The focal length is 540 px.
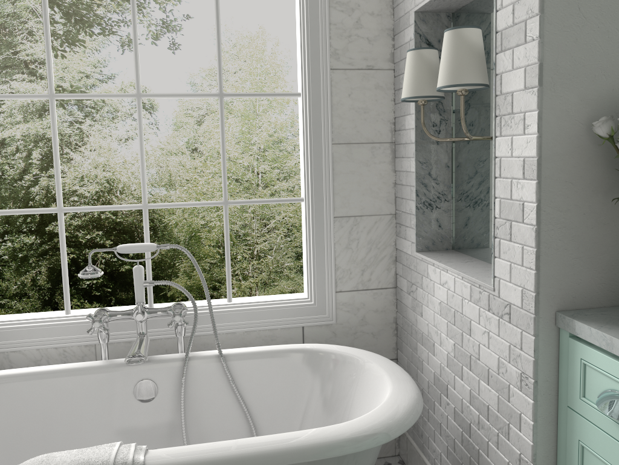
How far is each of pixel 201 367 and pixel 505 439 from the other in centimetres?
127

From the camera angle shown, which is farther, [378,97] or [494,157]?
[378,97]

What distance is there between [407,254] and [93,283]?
5975 mm

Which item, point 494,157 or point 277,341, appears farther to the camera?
point 277,341

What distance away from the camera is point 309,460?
1617mm

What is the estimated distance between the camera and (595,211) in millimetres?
1602

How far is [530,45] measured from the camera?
1.56 meters

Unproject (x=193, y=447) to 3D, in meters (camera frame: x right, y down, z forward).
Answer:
(-0.35, 0.72, 1.62)

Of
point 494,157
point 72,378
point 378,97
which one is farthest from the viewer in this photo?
point 378,97

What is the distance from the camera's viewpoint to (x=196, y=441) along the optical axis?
2332 mm

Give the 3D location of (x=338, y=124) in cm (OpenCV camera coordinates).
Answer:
(14, -42, 266)

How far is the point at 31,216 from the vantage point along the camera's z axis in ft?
23.6

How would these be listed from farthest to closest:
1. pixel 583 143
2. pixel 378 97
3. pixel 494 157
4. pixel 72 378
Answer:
pixel 378 97 → pixel 72 378 → pixel 494 157 → pixel 583 143

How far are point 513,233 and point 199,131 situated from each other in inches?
249

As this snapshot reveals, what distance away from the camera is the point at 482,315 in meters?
1.91

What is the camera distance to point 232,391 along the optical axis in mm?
2376

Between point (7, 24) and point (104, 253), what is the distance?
10.6ft

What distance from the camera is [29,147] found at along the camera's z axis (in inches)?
280

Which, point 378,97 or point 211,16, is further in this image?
point 211,16

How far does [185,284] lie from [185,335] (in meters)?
5.20

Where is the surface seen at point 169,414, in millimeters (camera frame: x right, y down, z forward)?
(-607, 886, 2323)

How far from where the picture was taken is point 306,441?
1643 millimetres

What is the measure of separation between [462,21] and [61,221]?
2.03 meters
